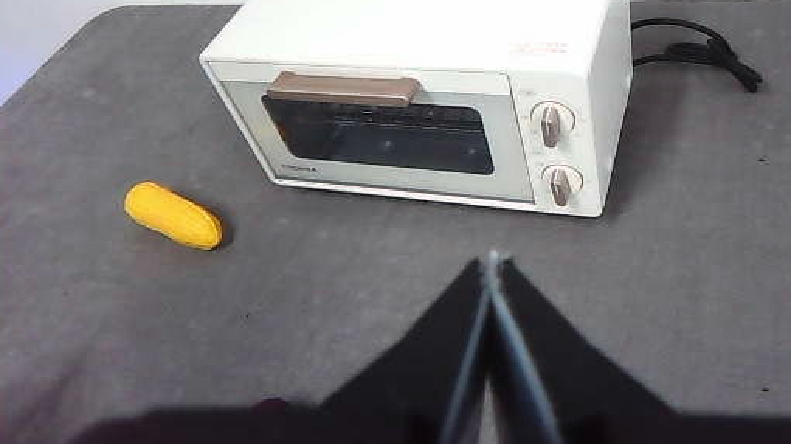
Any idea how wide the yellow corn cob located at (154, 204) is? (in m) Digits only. 0.042
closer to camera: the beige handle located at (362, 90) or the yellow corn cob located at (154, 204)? beige handle
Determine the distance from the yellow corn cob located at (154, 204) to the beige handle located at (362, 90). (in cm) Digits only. 31.4
